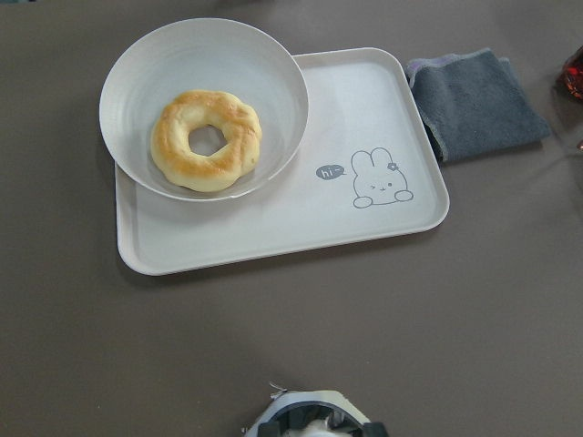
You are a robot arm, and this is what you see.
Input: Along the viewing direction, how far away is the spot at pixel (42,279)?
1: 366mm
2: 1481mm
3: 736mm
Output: 1: 366mm
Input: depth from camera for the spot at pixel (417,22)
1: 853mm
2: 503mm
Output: 2: 503mm
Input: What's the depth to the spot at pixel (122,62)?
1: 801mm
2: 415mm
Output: 2: 415mm
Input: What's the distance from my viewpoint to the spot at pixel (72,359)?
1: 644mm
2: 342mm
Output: 2: 342mm
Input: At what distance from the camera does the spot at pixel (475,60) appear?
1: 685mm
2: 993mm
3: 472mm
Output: 3: 472mm
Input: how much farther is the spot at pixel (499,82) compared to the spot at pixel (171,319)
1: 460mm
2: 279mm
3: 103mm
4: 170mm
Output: 3: 103mm
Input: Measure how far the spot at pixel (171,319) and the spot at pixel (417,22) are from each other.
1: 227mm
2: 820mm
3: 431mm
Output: 3: 431mm
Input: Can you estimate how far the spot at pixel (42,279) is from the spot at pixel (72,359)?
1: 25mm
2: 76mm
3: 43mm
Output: 2: 76mm
